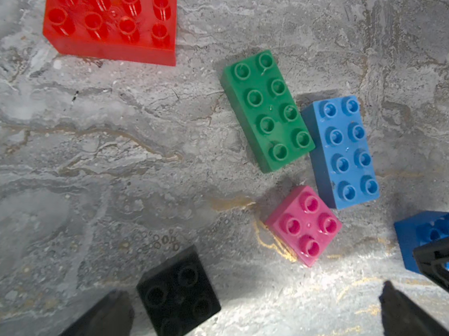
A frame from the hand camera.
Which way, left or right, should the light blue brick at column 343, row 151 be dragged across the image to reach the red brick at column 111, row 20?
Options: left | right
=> left
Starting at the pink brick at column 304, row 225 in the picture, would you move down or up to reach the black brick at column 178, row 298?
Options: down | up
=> down
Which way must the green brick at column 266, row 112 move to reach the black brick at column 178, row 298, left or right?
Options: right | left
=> left
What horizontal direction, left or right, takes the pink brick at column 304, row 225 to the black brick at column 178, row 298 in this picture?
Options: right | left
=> left
